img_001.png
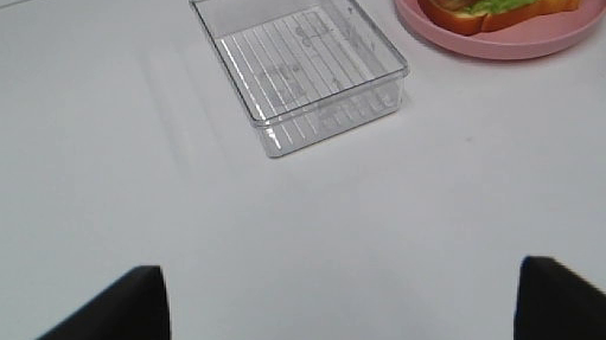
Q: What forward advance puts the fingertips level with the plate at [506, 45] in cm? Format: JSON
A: {"estimate_cm": 40.2}
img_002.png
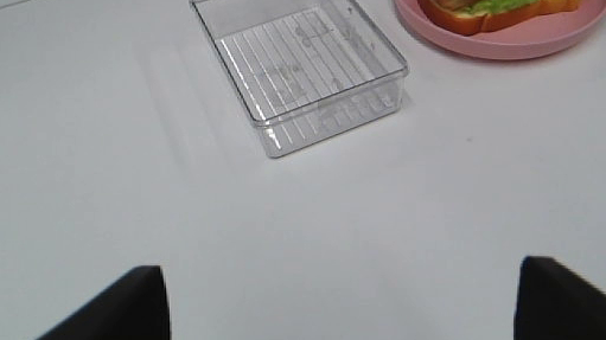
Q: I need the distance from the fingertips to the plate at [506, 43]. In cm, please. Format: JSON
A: {"estimate_cm": 43.1}
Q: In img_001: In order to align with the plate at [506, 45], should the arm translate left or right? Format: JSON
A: {"estimate": "right"}
